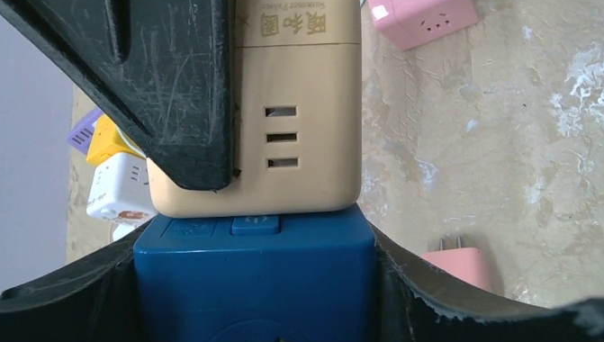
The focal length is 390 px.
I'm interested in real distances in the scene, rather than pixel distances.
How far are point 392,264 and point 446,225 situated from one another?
214 millimetres

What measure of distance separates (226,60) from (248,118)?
0.016 metres

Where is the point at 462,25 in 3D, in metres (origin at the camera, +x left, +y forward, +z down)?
(-0.117, 0.282, -0.106)

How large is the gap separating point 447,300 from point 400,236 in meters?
0.243

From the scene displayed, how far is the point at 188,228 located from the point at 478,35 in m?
0.267

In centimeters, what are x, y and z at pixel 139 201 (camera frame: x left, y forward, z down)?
(16.7, 39.0, 3.1)

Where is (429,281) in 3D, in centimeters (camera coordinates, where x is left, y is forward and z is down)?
(-2.8, 8.6, 2.4)

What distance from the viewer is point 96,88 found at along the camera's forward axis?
7.9cm

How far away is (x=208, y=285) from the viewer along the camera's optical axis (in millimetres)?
89

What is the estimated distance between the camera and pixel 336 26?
0.089m

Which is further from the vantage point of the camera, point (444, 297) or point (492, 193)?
point (492, 193)

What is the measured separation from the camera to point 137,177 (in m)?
0.395

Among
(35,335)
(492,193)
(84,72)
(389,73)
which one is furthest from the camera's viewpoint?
(389,73)

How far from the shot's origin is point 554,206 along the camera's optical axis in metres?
0.254

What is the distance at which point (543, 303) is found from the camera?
25.6cm

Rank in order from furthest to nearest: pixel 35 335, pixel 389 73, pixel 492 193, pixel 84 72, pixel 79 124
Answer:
pixel 79 124 → pixel 389 73 → pixel 492 193 → pixel 84 72 → pixel 35 335

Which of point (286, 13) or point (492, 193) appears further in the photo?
point (492, 193)

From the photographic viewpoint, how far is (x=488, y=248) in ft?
0.900

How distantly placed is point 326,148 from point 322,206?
15mm

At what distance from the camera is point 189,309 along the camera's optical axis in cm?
9.1

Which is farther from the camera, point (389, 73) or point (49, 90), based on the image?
point (49, 90)

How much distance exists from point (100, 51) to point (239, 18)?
3.1 cm

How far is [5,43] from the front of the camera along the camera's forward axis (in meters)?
0.530
